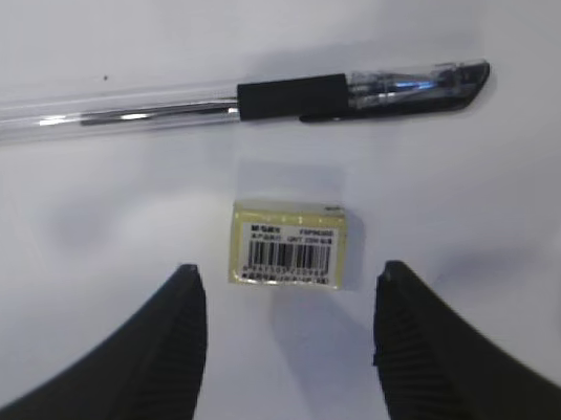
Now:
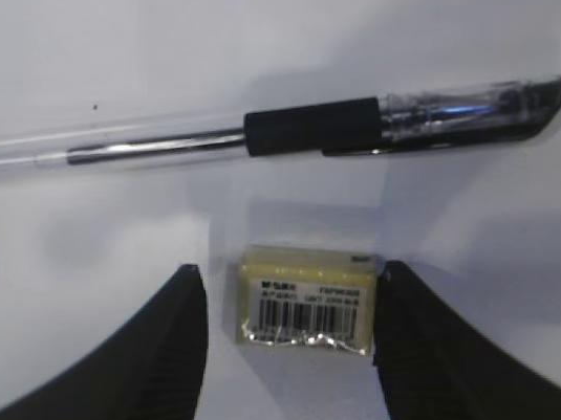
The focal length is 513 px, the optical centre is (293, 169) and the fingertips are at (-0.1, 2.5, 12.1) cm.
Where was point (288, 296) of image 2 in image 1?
[274, 238]
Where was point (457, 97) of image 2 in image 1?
[408, 75]
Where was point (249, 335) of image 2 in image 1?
[239, 277]
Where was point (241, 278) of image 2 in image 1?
[234, 223]
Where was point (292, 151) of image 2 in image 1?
[275, 116]
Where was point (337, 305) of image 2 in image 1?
[314, 244]
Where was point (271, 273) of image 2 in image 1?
[259, 219]
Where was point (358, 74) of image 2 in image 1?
[329, 56]
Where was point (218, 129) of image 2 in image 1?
[215, 98]
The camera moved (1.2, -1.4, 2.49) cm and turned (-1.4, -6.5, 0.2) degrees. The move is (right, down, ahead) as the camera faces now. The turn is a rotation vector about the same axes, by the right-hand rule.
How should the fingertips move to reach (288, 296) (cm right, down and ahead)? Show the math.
In image 1: (274, 238)
Lens distortion: small
Corrected for the turn = (274, 238) rotated by (1.4, 6.5, -0.2) degrees = (332, 225)
Parallax in y = 225 − 296 = -71 px
Pixels from centre = 225 − 169 = 56 px
Depth = (focal length × move down − pixels from centre × move ahead) / parallax = (513 × (-1.4) − 56 × 2.49) / (-71) = (-718.2 − 139.44) / (-71) = -857.64 / (-71) = 12.1 cm
Right of the camera = (x − centre x) × depth / focal length = (288 − 293) × 12.1 / 513 = -0.1 cm
Down from the camera = (y − centre y) × depth / focal length = (296 − 169) × 12.1 / 513 = 3.0 cm
From the fingertips = (right, down, depth) − fingertips = (-0.1, 3.0, 12.1) − (-0.1, 2.5, 12.1) = (0.0, 0.5, 0.0) cm
If I closed now, would that point be between the fingertips? yes
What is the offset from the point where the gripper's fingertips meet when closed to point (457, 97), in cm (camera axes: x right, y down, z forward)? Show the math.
In image 1: (408, 75)
Lens distortion: small
Corrected for the turn = (408, 75) rotated by (1.4, 6.5, -0.2) degrees = (471, 58)
Parallax in y = 58 − 97 = -39 px
Pixels from centre = 58 − 169 = -111 px
Depth = (focal length × move down − pixels from centre × move ahead) / parallax = (513 × (-1.4) − (-111) × 2.49) / (-39) = (-718.2 − (-276.39)) / (-39) = -441.81 / (-39) = 11.3 cm
Right of the camera = (x − centre x) × depth / focal length = (457 − 293) × 11.3 / 513 = 3.6 cm
Down from the camera = (y − centre y) × depth / focal length = (97 − 169) × 11.3 / 513 = -1.6 cm
From the fingertips = (right, down, depth) − fingertips = (3.6, -1.6, 11.3) − (-0.1, 2.5, 12.1) = (3.7, -4.1, -0.8) cm
If I closed now, would that point be between the fingertips? no
